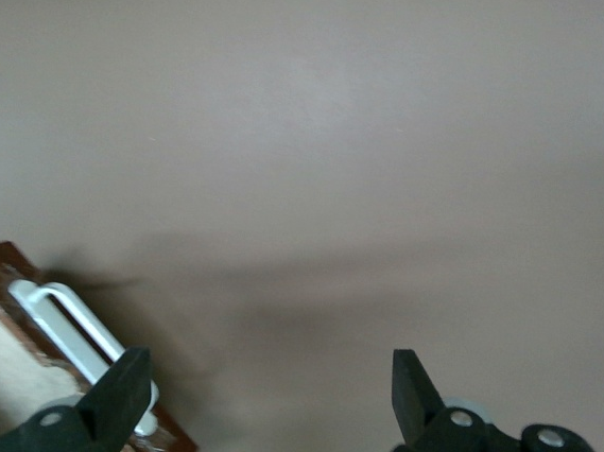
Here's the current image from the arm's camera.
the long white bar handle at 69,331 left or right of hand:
left
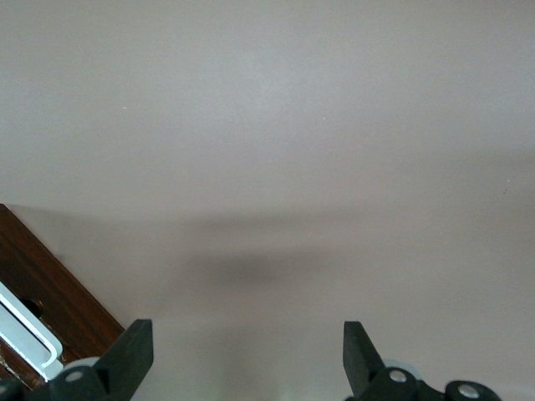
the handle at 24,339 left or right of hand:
left
